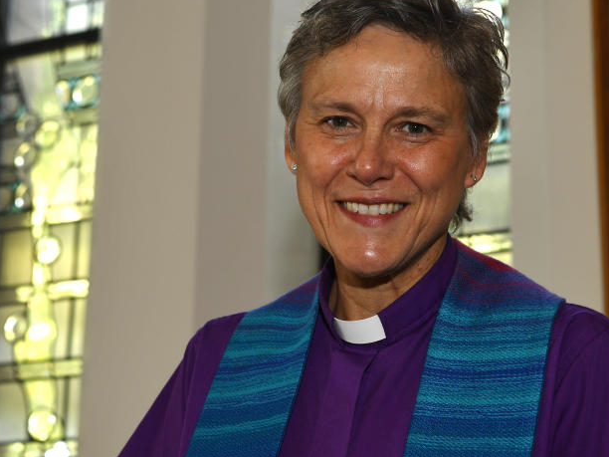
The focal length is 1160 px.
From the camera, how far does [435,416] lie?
5.71 feet

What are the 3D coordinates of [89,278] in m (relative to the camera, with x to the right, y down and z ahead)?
(-0.69, 0.16, 3.74)

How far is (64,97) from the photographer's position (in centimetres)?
495

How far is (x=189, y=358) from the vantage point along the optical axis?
6.99ft

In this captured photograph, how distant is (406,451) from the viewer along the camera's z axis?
170 cm

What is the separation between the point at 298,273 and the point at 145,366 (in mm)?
636

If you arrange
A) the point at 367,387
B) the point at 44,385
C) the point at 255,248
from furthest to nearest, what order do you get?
1. the point at 44,385
2. the point at 255,248
3. the point at 367,387

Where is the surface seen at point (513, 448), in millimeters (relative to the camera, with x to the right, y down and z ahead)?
(297, 311, 1640)

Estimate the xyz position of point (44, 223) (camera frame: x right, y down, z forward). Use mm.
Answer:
(-1072, -20, 4782)

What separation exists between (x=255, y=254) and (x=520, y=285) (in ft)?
6.07

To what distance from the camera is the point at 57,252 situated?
15.4 feet

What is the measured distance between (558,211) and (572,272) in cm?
17

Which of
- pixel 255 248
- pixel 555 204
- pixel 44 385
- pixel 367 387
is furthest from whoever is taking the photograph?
pixel 44 385

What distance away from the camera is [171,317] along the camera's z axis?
354cm

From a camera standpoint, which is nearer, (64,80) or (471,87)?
(471,87)

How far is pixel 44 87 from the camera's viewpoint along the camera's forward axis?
16.5 feet

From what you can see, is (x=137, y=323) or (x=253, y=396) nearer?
(x=253, y=396)

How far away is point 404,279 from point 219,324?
43 cm

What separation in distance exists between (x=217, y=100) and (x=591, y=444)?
2.38m

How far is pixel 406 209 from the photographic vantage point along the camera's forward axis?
179cm

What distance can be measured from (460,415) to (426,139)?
1.39 ft

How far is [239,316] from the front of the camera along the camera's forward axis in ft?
7.27

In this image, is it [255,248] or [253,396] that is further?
[255,248]
